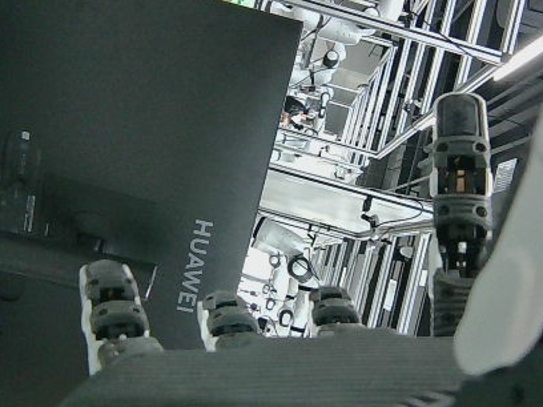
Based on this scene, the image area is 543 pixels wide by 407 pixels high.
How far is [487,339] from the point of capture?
88 mm

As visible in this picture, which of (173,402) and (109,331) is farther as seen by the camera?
(109,331)

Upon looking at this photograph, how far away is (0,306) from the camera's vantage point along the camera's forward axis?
2.281 feet

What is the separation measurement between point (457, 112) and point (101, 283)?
5.23 inches

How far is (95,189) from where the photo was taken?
63.9cm

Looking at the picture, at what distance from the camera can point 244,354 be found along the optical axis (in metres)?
0.111

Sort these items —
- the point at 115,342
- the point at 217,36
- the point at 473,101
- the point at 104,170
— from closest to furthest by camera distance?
the point at 115,342 < the point at 473,101 < the point at 217,36 < the point at 104,170

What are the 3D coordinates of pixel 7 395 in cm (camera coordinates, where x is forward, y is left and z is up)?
(73.4, 30.6, -22.3)

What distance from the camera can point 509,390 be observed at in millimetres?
82

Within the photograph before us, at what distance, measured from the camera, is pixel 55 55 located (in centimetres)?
60.4

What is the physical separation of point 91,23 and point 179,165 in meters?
0.160

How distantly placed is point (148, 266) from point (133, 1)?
252mm

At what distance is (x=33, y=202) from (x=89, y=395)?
1.968 feet

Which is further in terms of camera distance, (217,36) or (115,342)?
(217,36)

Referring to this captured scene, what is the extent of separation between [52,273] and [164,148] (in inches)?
6.20

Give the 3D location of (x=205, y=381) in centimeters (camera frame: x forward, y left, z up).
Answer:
(10.0, 1.0, -2.8)

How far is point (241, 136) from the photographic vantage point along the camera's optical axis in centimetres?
60.8

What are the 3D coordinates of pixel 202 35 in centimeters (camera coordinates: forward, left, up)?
(58.4, 6.5, 16.0)

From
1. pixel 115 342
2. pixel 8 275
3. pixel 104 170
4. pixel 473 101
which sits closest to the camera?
pixel 115 342

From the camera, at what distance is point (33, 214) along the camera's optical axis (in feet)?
2.152

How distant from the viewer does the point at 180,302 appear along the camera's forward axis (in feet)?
2.193

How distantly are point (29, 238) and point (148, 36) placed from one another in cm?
22.1

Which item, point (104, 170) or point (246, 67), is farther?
point (104, 170)
